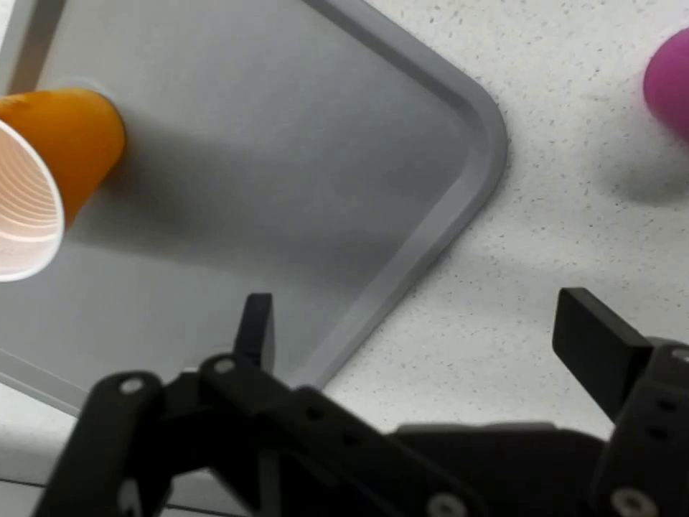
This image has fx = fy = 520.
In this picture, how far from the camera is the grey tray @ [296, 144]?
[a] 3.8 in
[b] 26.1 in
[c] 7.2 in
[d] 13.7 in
d
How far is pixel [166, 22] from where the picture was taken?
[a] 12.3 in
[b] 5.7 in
a
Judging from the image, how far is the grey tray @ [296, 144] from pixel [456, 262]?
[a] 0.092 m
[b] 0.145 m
b
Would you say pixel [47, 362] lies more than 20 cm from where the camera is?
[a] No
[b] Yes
b
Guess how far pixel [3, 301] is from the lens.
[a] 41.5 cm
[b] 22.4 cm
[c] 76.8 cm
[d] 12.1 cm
a
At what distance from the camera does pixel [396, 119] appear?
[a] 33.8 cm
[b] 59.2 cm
a
